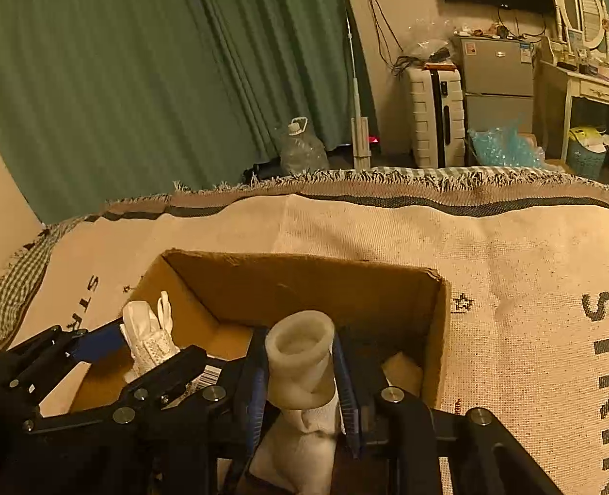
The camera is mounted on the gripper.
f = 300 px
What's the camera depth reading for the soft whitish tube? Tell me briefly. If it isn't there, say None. I'd estimate 4.2 inches.
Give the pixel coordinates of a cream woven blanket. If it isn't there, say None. (543, 282)
